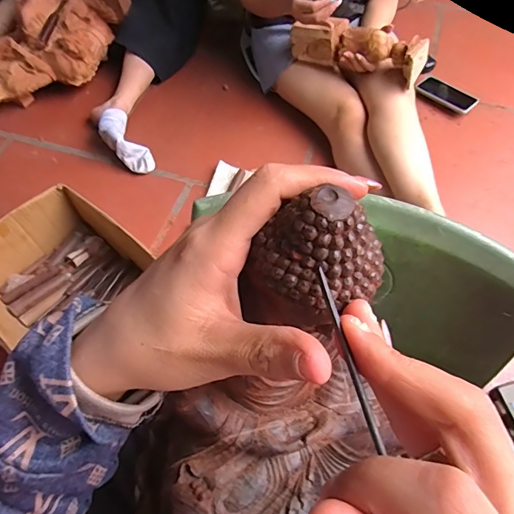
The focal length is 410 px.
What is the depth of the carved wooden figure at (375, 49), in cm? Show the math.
Edge pixels: (290, 29), (426, 63)
Physical size ≈ 31.0 cm
Size in pixels = √((426 - 290)² + (63 - 29)²) = 140 px
Depth = focal length × physical size / size in pixels = 410 × 31.0 / 140 = 90.8 cm
